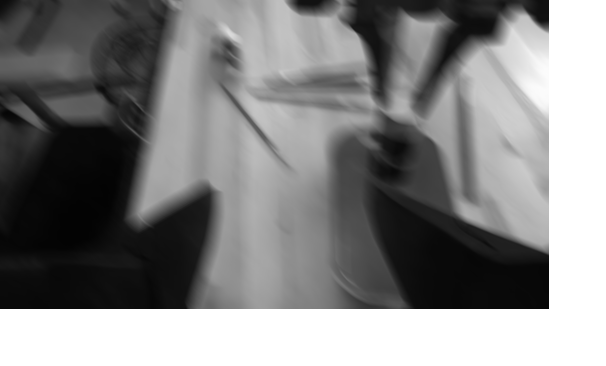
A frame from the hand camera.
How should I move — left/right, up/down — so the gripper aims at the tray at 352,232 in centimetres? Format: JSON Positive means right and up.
{"right_cm": 7.0, "up_cm": -12.3}

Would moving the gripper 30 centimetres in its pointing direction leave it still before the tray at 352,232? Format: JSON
{"result": false}

